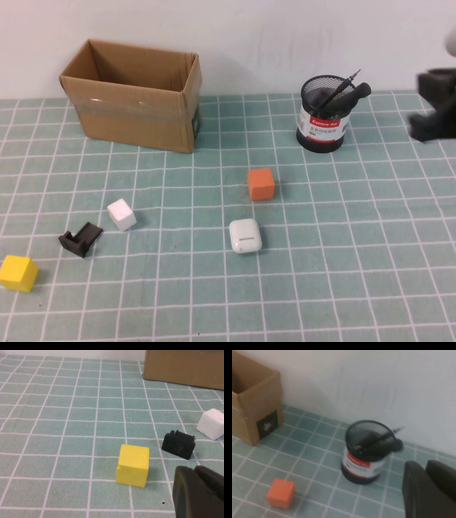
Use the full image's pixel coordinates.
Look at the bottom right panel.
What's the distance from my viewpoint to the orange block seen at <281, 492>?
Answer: 36.4 centimetres.
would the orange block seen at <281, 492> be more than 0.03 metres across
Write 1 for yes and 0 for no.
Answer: 1
